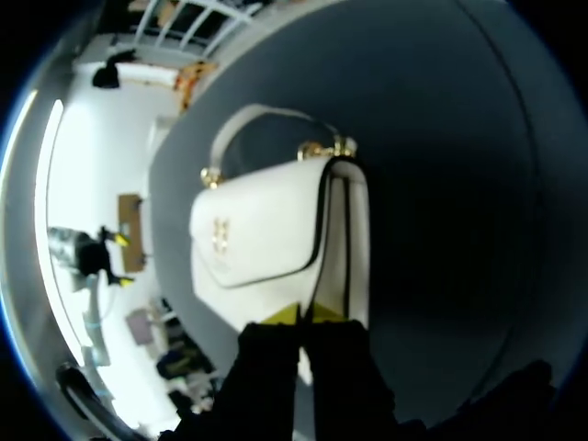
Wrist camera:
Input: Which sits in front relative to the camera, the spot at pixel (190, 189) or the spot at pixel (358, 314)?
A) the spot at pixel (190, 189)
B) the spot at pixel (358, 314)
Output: B
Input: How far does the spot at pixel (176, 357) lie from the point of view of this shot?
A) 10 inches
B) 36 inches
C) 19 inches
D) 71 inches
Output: D
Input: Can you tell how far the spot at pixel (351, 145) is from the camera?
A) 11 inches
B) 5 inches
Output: B
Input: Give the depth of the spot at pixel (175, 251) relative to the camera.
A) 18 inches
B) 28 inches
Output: A
